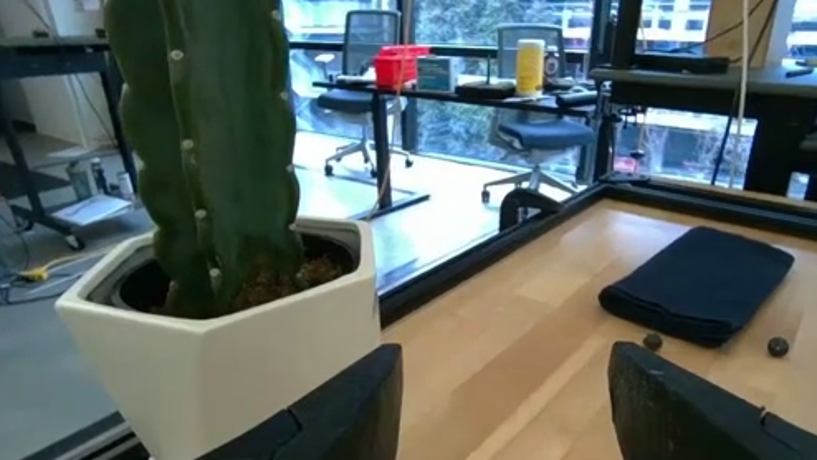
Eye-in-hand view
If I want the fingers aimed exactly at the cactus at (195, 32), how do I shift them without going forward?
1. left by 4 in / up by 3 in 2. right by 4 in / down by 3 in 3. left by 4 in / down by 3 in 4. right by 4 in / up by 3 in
1
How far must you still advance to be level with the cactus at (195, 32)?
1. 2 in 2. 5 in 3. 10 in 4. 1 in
2
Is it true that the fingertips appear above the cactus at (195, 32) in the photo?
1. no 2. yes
1
